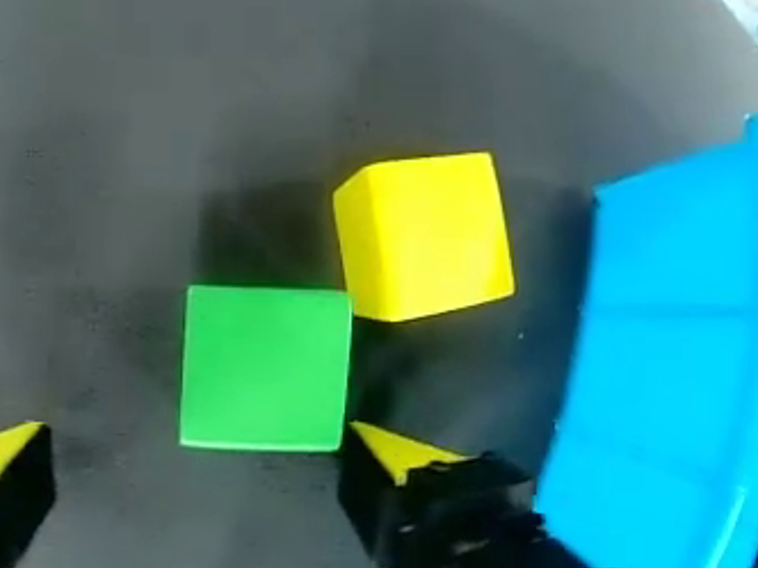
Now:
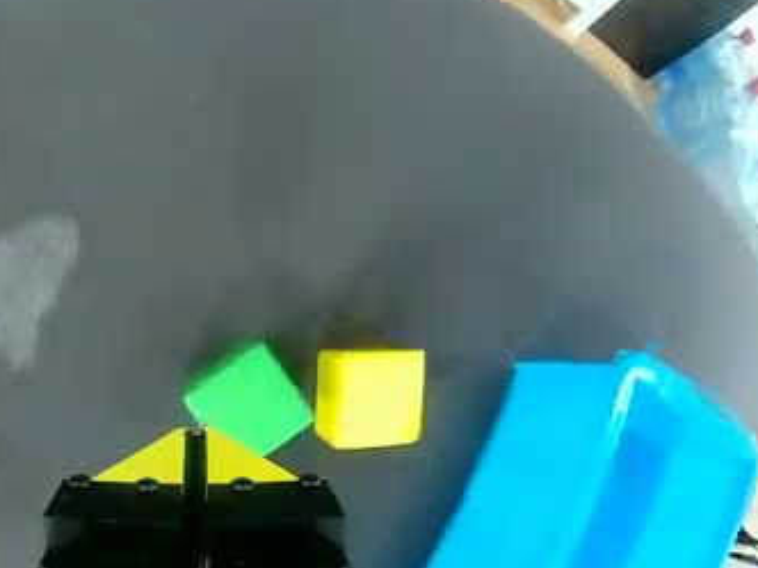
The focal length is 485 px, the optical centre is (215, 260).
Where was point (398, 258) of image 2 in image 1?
[413, 57]
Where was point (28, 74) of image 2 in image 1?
out of view
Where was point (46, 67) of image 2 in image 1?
out of view
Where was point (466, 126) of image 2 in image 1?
out of view
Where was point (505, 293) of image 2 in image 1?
[558, 98]
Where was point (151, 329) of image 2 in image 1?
[82, 199]
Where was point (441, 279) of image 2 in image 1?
[476, 81]
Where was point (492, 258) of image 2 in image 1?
[530, 57]
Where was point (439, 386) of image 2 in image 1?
[509, 225]
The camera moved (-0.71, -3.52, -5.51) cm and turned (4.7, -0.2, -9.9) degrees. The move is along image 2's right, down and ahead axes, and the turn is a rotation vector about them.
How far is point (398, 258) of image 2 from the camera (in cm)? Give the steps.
Match in image 1: (413, 57)
Lens distortion: too large to triangulate
Depth by eye ≈ 17.5 cm
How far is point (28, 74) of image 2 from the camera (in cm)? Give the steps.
Match in image 1: out of view, so can't triangulate
Depth by eye ≈ 18.3 cm
